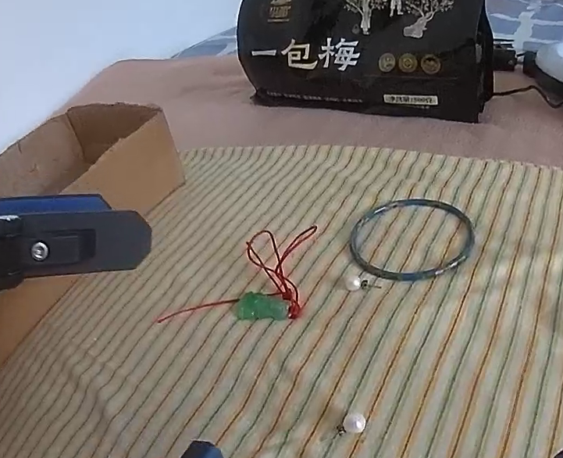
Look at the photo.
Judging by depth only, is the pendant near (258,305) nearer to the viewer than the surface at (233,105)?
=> Yes.
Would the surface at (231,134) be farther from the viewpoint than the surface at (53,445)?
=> Yes.
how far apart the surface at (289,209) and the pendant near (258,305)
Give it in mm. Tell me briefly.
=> Around 87 mm, point to point.
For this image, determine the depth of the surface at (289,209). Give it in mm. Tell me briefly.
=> 314 mm or so.
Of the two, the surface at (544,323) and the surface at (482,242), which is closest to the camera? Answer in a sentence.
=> The surface at (544,323) is in front.
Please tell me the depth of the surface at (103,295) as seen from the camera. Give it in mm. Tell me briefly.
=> Close to 290 mm.
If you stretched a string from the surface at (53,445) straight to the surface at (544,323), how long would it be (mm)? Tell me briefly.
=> roughly 250 mm
